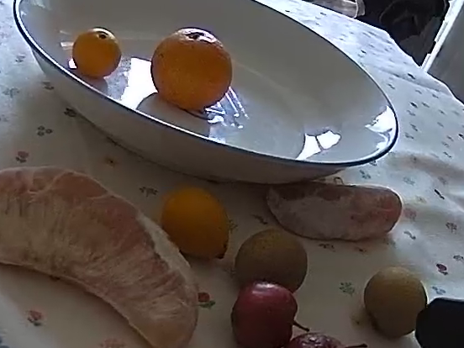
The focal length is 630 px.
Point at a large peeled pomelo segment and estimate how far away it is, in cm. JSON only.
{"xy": [87, 249], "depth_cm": 20.7}
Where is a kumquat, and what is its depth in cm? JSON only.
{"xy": [96, 53], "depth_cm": 29.7}
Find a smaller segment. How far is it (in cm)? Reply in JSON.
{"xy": [335, 211], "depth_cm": 26.6}
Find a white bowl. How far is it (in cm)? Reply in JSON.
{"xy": [323, 110], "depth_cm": 34.8}
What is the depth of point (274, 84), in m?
0.364
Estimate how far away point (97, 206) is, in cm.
21.4
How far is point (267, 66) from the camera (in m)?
0.371
